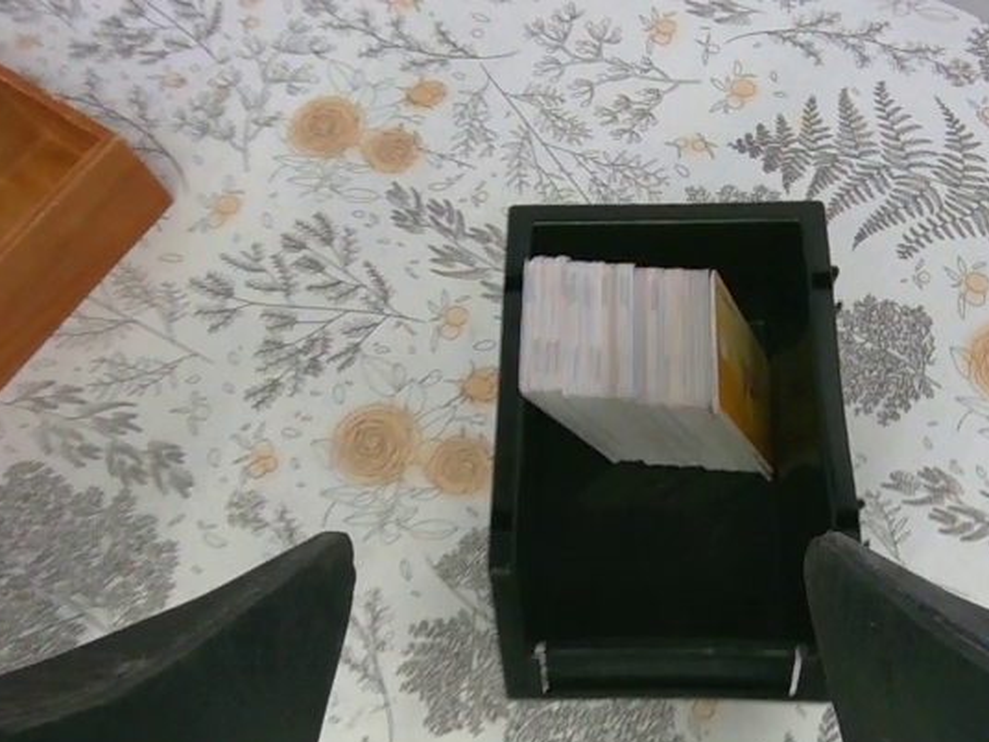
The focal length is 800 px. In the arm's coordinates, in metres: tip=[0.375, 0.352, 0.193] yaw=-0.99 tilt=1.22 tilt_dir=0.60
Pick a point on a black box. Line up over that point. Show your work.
Black box: pixel (643, 554)
Where the gripper would land: (606, 637)
Error right in the image: about 0.014 m
Error up in the image: about 0.039 m
Image right, in the arm's axes = (cos(yaw), sin(yaw)) = (cos(-0.99), sin(-0.99)) = (0.549, -0.836)
Image up, in the arm's axes = (-sin(yaw), cos(yaw)) = (0.836, 0.549)
Move = error right * image right + error up * image up = 0.014 * (0.549, -0.836) + 0.039 * (0.836, 0.549) = (0.040, 0.010) m
Goal = tip + move = (0.375, 0.352) + (0.040, 0.010) = (0.415, 0.362) m
Length of the move = sqrt(0.040^2 + 0.010^2) = 0.041 m
Lined up before moving (within 0.02 m)? 0.041 >= 0.02, so no
